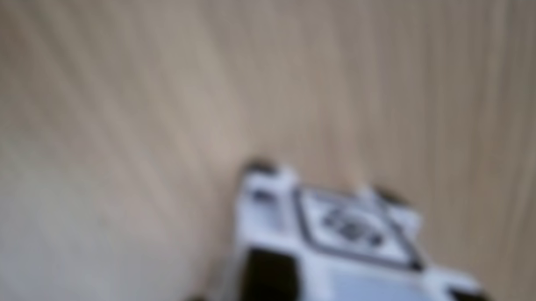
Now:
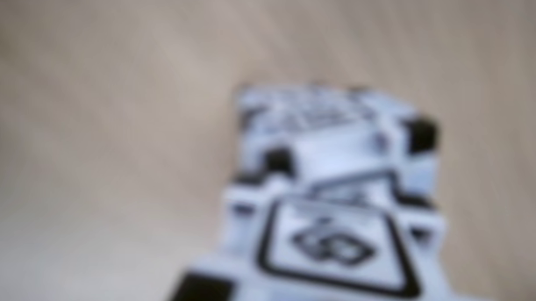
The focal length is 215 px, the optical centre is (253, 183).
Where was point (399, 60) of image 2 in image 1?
out of view
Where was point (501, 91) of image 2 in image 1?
out of view
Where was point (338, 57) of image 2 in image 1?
out of view
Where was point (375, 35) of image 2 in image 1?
out of view
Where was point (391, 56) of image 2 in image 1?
out of view
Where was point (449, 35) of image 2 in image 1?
out of view
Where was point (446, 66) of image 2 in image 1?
out of view
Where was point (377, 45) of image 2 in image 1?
out of view
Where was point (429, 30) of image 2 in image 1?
out of view
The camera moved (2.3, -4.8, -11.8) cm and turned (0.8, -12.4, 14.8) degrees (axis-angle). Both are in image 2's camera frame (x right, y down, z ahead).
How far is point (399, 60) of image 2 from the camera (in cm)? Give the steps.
Match in image 1: out of view, so can't triangulate
Estimated depth ≈ 13.7 cm
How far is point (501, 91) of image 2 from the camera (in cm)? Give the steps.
Match in image 1: out of view, so can't triangulate
Estimated depth ≈ 14.2 cm
